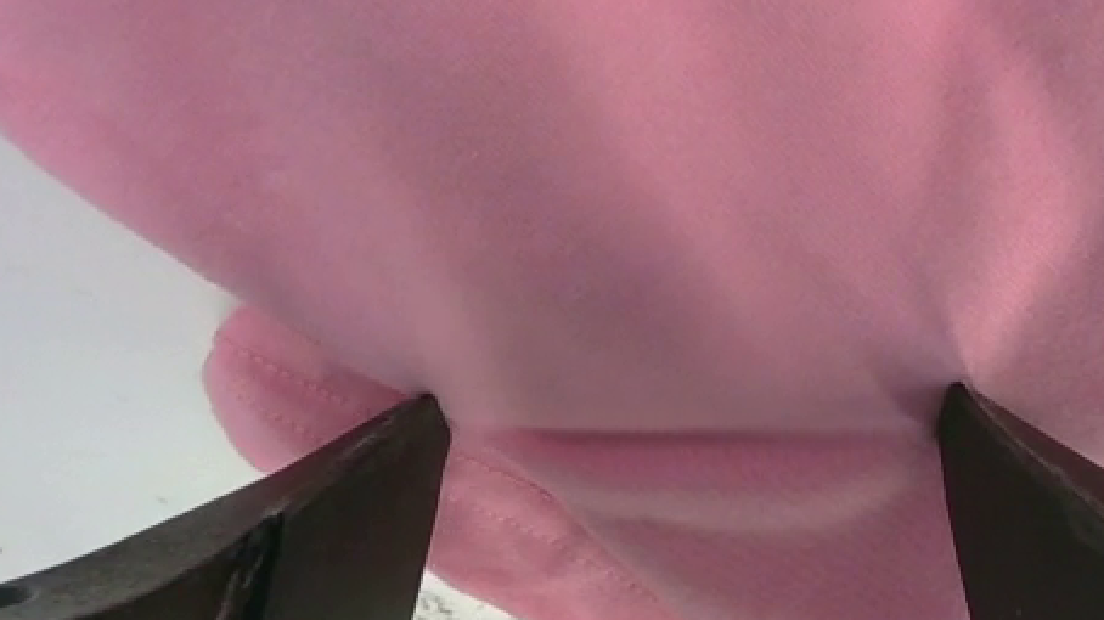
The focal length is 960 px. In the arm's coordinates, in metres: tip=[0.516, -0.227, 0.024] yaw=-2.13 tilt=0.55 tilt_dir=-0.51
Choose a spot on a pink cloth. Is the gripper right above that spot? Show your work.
Pink cloth: pixel (669, 86)
Going straight down, the gripper lands at: (686, 413)
Offset right in the picture ≈ -0.002 m
Offset up in the picture ≈ 0.051 m
Picture right, in the arm's axes = (cos(yaw), sin(yaw)) = (cos(-2.13), sin(-2.13)) = (-0.531, -0.848)
Picture up, in the arm's axes = (-sin(yaw), cos(yaw)) = (0.848, -0.531)
Move = offset right · picture right + offset up · picture up = -0.002 · (-0.531, -0.848) + 0.051 · (0.848, -0.531) = (0.044, -0.025) m
Target = tip + move = (0.516, -0.227) + (0.044, -0.025) = (0.560, -0.252) m
Distance to move = √(0.044² + (-0.025)²) = 0.051 m
Lined up (within 0.02 m)? 0.051 ≥ 0.02, so no
